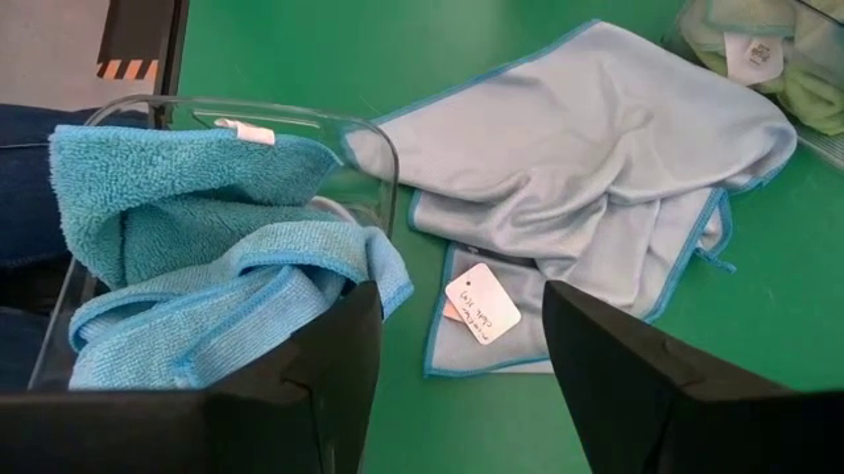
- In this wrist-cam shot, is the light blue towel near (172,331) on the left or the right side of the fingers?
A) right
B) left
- B) left
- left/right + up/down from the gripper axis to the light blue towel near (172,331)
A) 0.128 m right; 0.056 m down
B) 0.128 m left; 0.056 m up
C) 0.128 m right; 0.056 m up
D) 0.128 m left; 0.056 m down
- D) 0.128 m left; 0.056 m down
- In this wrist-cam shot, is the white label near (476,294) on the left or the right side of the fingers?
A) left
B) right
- B) right
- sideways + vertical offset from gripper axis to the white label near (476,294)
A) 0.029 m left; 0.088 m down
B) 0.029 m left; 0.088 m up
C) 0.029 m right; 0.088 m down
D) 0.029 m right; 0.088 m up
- C) 0.029 m right; 0.088 m down
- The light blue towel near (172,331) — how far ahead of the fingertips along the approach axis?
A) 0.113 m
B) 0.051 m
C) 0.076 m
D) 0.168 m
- C) 0.076 m
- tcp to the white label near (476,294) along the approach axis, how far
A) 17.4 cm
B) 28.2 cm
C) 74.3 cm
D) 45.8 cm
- A) 17.4 cm
